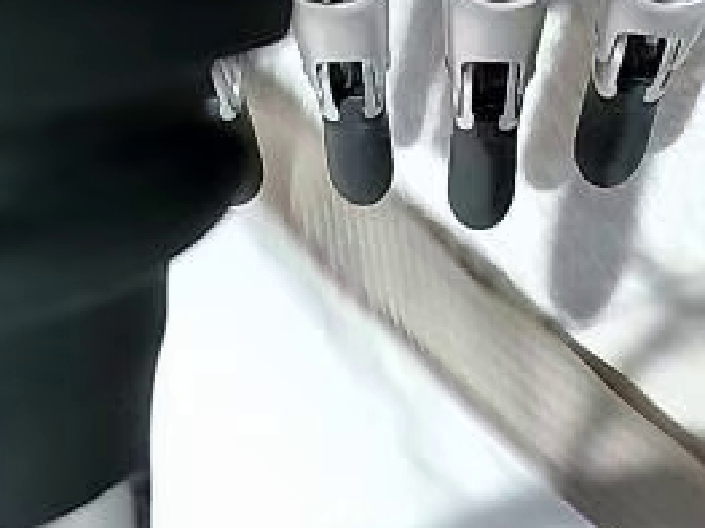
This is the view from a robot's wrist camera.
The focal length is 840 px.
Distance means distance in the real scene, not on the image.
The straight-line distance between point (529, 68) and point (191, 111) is 4 inches.
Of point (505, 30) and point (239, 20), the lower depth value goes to point (239, 20).
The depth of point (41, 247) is 2 inches.
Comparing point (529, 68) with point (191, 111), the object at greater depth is point (529, 68).
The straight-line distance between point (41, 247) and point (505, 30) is 5 inches.
